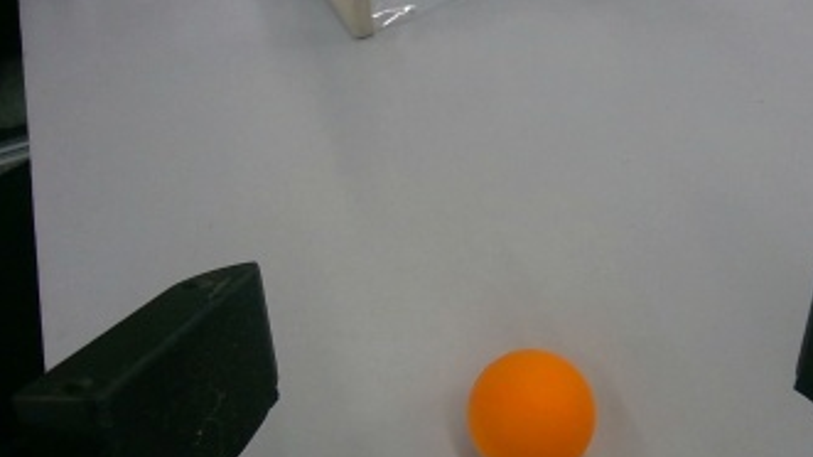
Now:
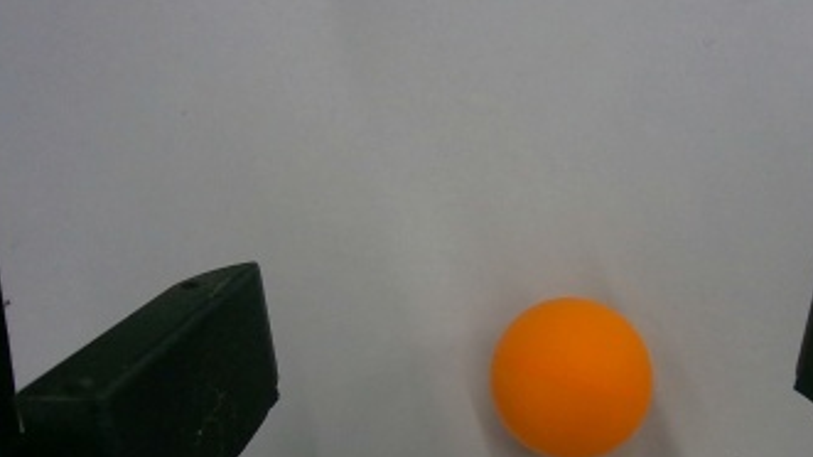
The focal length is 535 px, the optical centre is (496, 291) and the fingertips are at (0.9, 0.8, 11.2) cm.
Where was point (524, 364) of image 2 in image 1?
[495, 399]
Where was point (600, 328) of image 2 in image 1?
[553, 367]
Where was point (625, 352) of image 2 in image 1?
[576, 391]
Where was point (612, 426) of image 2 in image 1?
[565, 446]
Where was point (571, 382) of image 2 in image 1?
[531, 409]
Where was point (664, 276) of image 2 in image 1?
[606, 334]
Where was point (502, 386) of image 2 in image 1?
[477, 418]
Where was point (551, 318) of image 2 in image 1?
[516, 363]
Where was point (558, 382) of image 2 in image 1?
[522, 410]
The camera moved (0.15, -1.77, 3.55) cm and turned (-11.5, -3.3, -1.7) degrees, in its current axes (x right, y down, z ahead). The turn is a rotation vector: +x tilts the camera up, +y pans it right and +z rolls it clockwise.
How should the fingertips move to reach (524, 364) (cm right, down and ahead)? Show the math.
In image 1: (495, 399)
Lens distortion: small
Corrected for the turn = (495, 399) rotated by (11.5, 3.3, 1.7) degrees = (524, 291)
Shift in y = 291 − 364 = -73 px
Pixels from centre = 291 − 291 = 0 px
Depth = (focal length × move down − pixels from centre × move ahead) / shift = (535 × (-1.77) − 0 × 3.55) / (-73) = (-946.95 − 0) / (-73) = -946.95 / (-73) = 13.0 cm
Right of the camera = (x − centre x) × depth / focal length = (524 − 496) × 13.0 / 535 = 0.7 cm
Down from the camera = (y − centre y) × depth / focal length = (364 − 291) × 13.0 / 535 = 1.8 cm
Offset = (right, down, depth) − fingertips = (0.7, 1.8, 13.0) − (0.9, 0.8, 11.2) = (-0.2, 1.0, 1.8) cm
Is that point where the fingertips would close? maybe
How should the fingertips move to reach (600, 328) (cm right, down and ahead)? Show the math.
In image 1: (553, 367)
Lens distortion: small
Corrected for the turn = (553, 367) rotated by (11.5, 3.3, 1.7) degrees = (583, 261)
Shift in y = 261 − 328 = -67 px
Pixels from centre = 261 − 291 = -30 px
Depth = (focal length × move down − pixels from centre × move ahead) / shift = (535 × (-1.77) − (-30) × 3.55) / (-67) = (-946.95 − (-106.5)) / (-67) = -840.45 / (-67) = 12.5 cm
Right of the camera = (x − centre x) × depth / focal length = (600 − 496) × 12.5 / 535 = 2.4 cm
Down from the camera = (y − centre y) × depth / focal length = (328 − 291) × 12.5 / 535 = 0.9 cm
Offset = (right, down, depth) − fingertips = (2.4, 0.9, 12.5) − (0.9, 0.8, 11.2) = (1.5, 0.1, 1.3) cm
Is that point where the fingertips would close? maybe
